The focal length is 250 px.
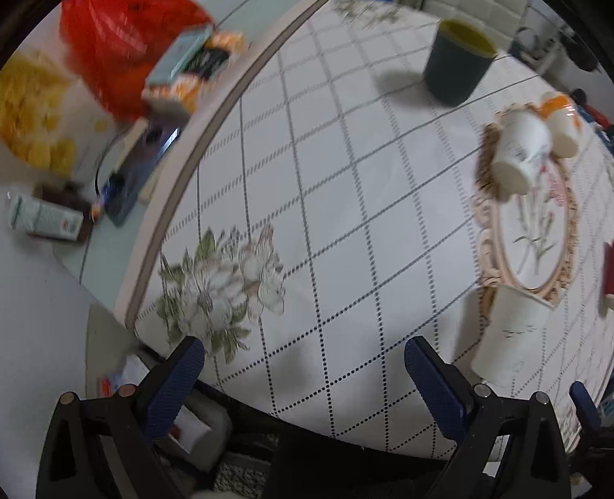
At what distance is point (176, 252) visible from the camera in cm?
25.9

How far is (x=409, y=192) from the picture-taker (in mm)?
239

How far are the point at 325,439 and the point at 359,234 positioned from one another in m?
0.248

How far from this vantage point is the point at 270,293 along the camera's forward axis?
0.241 metres

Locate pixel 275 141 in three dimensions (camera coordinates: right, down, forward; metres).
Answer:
(-0.036, -0.124, 0.262)

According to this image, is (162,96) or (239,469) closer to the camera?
(162,96)

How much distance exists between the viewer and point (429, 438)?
20.0cm

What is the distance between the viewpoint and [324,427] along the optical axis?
0.707 feet

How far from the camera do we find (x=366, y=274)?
0.234 meters

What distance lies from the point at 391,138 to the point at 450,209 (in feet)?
0.330

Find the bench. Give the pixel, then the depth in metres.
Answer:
[342, 193], 0.246 metres

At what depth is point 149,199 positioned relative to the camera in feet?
0.887

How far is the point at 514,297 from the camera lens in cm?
16.7

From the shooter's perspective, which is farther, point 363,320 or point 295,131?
point 295,131

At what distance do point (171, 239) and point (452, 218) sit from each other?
1.039 ft

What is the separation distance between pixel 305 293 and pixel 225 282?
0.085 meters

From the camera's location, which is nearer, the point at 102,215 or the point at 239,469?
the point at 102,215

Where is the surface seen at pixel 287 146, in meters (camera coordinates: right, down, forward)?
(-0.021, -0.115, 0.259)
